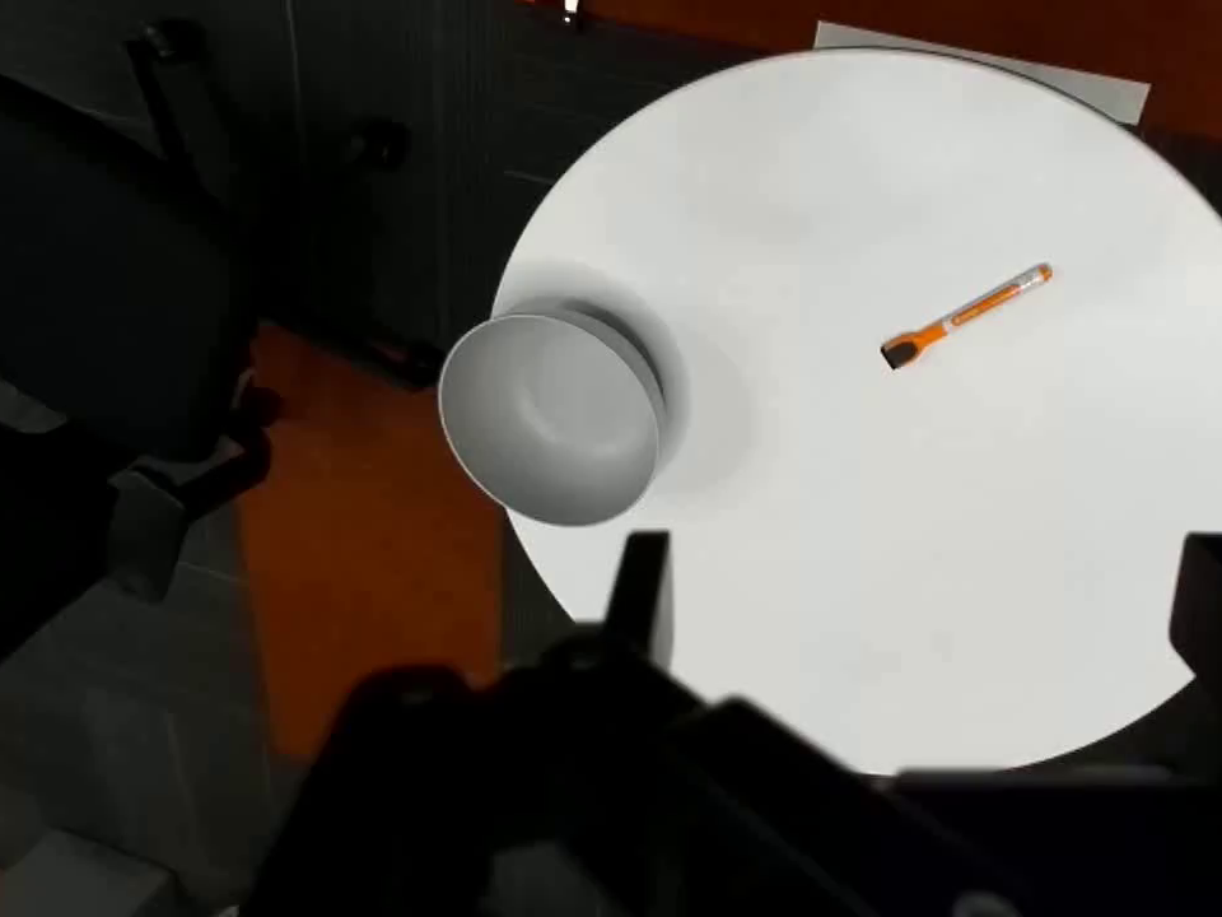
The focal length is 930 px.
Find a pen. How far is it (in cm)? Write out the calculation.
Position in the image: (969, 317)
Edge pixels: (885, 359), (1052, 274)
Size in pixels = √((1052 - 885)² + (359 - 274)²) = 187 px
Physical size ≈ 12.0 cm
Distance from the camera = focal length × physical size / size in pixels = 930 × 12.0 / 187 = 59.7 cm
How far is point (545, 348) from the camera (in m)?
0.66
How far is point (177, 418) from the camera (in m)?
1.05
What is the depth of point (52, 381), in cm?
108.2
